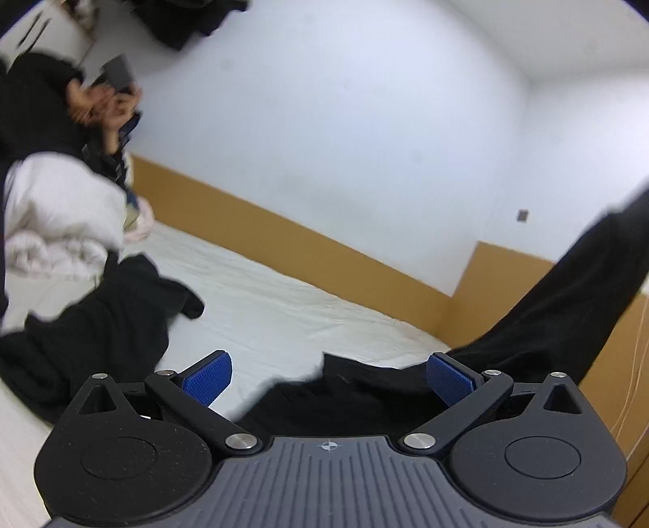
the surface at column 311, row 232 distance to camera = 52 inches
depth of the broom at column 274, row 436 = No broom visible
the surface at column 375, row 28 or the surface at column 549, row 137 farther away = The surface at column 549, row 137
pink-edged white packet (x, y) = Pink-edged white packet not visible
